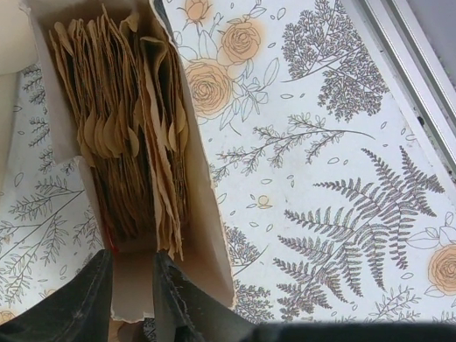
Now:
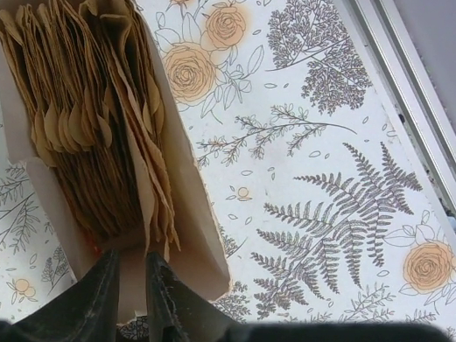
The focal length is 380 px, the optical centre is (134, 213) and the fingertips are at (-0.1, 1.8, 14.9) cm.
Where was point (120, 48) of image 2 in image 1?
[154, 68]
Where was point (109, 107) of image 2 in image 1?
[139, 119]
